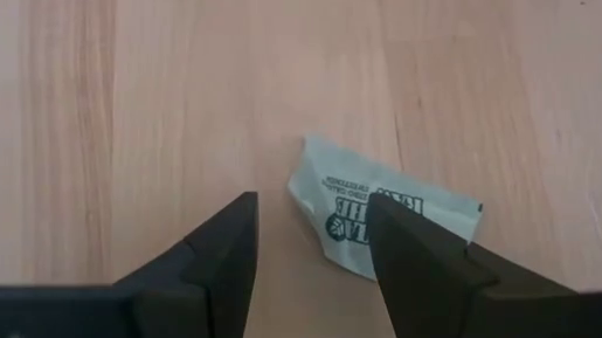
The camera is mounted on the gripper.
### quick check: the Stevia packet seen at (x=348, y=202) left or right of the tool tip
right

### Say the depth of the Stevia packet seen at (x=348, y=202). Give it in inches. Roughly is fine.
5 inches

